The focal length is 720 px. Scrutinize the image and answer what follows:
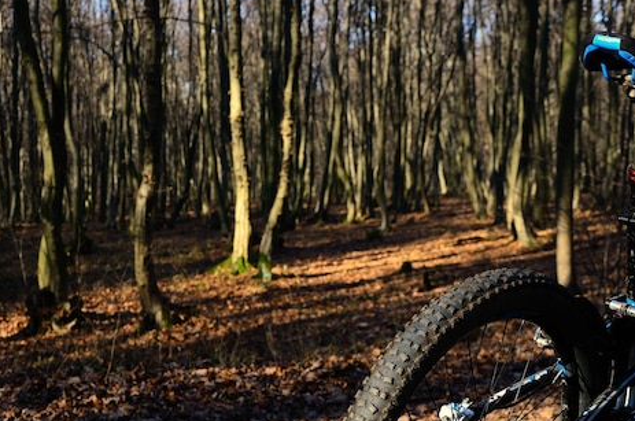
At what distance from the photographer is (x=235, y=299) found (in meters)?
11.8

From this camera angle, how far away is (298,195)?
2430 cm

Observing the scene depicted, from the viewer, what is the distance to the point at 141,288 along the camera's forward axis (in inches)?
375

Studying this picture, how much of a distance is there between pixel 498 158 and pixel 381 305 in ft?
42.9

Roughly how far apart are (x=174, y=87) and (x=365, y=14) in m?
14.0

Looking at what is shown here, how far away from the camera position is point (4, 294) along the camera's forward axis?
43.5 ft

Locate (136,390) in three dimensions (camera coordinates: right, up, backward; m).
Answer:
(-1.69, -1.68, -6.63)

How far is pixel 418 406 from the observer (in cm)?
600

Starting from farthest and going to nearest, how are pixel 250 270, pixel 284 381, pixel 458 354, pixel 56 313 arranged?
pixel 250 270 → pixel 56 313 → pixel 284 381 → pixel 458 354

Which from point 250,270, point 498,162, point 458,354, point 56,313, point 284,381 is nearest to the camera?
point 458,354

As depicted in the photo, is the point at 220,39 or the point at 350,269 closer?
the point at 350,269

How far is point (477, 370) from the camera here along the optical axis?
22.6 feet

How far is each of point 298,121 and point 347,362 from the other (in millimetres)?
15828

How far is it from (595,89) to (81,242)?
666 inches

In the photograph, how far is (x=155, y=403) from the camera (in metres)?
6.31

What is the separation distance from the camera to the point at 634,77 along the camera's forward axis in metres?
2.84

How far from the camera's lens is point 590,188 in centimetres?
912

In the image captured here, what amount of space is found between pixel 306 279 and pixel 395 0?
14056 mm

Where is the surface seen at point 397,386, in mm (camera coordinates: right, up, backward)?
(224, -497, -2053)

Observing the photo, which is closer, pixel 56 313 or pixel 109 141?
pixel 56 313

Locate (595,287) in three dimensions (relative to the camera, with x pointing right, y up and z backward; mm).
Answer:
(3937, -1089, -10457)

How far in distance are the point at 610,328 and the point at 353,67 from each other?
1640 inches

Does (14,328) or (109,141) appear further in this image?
(109,141)
